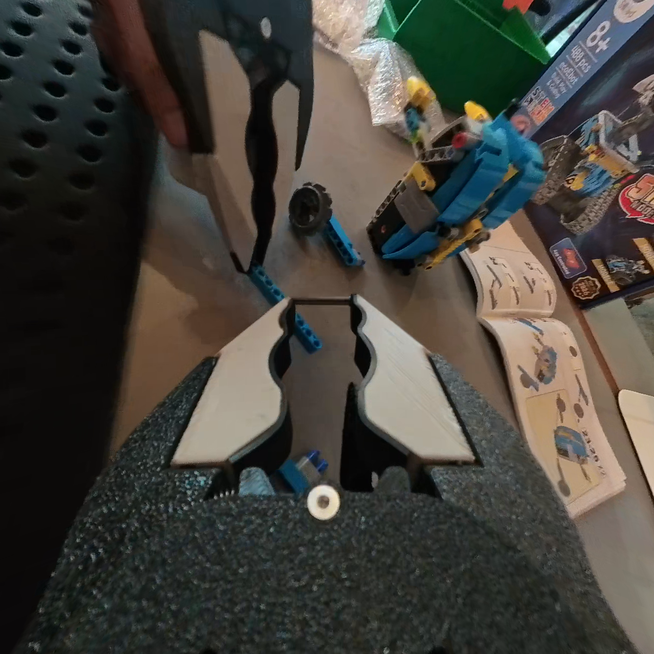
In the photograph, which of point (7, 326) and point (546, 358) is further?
point (546, 358)

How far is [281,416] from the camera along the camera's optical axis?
0.07m

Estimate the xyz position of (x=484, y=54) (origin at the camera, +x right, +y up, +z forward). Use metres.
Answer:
(0.216, 0.375, 0.378)

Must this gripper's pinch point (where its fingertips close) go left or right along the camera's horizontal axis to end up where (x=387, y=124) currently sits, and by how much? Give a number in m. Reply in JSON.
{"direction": "right", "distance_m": 0.076}

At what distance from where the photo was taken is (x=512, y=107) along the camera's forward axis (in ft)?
0.55

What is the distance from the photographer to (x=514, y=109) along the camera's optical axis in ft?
0.55

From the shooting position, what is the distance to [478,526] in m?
0.05

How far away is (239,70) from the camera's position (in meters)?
0.12

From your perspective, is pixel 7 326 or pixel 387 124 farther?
pixel 387 124

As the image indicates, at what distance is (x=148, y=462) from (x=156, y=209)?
0.594ft

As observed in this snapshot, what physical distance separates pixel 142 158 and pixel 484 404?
0.24m

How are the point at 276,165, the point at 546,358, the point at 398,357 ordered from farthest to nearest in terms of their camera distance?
1. the point at 546,358
2. the point at 276,165
3. the point at 398,357

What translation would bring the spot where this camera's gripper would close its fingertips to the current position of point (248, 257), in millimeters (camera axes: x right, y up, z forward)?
(-46, 26, 10)

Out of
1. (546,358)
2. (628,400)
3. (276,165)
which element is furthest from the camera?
(628,400)

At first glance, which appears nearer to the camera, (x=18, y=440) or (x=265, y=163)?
(x=18, y=440)

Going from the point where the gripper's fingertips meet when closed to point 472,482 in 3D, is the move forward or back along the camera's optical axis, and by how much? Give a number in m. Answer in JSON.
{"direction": "back", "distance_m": 0.094}

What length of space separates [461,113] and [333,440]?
1.854 feet

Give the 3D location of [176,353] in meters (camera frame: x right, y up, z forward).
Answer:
(-0.086, -0.015, 0.157)

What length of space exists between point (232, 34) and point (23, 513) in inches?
8.06

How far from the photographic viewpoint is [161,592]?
41 millimetres

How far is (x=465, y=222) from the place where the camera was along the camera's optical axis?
19.8 cm

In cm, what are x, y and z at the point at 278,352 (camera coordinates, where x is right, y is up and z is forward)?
(-1.7, -0.9, 9.9)

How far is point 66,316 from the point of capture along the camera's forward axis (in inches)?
5.00

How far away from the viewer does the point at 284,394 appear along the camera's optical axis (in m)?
0.08

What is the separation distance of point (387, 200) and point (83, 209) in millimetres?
207

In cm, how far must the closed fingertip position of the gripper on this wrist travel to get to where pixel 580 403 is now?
31.5

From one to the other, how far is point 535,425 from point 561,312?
0.19 metres
